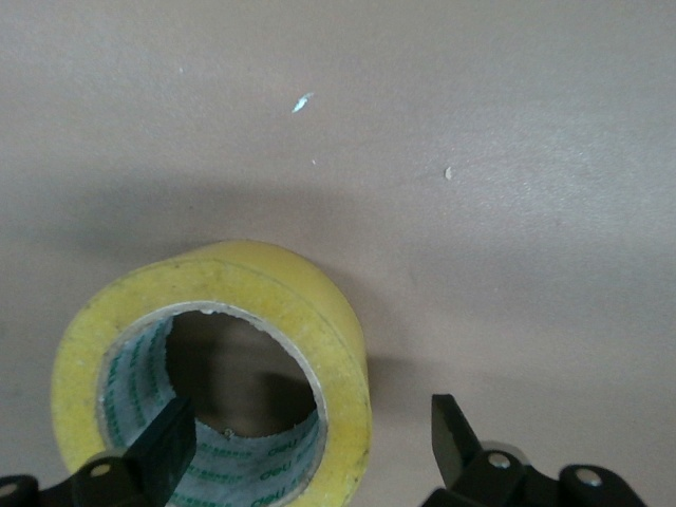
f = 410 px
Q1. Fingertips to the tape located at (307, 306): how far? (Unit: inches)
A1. About 2.3 in.

